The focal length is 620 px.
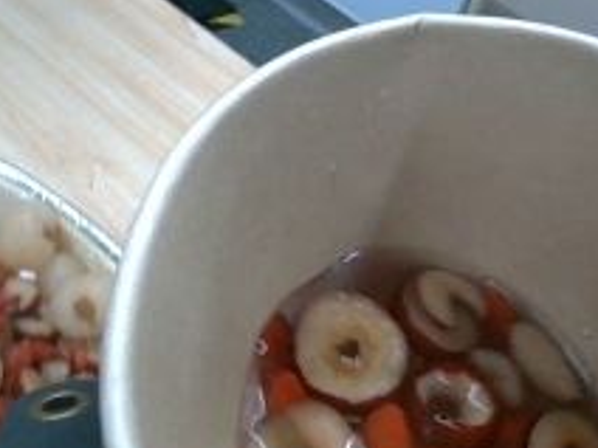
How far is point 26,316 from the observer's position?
0.204 m

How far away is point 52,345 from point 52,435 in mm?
151

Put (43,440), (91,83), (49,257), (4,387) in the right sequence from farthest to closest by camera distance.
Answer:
1. (91,83)
2. (49,257)
3. (4,387)
4. (43,440)

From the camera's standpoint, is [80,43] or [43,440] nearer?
[43,440]

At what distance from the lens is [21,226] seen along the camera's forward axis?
0.692ft

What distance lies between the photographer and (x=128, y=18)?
1.773 feet

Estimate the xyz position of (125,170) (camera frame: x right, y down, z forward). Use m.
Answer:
(-0.110, -0.035, 0.421)

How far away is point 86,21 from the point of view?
525mm

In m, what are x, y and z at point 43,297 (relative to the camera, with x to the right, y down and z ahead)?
(-0.080, 0.024, 0.210)

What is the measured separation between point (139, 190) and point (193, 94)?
11.2 centimetres

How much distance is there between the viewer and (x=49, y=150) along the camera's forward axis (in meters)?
0.419

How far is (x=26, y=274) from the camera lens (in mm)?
211

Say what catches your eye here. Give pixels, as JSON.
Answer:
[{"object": "paper cup", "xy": [526, 285]}]

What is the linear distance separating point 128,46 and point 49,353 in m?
0.365

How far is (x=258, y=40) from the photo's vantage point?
166.8cm

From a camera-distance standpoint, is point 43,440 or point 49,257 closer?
point 43,440

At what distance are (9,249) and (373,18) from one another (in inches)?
61.99

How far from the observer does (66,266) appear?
0.701ft
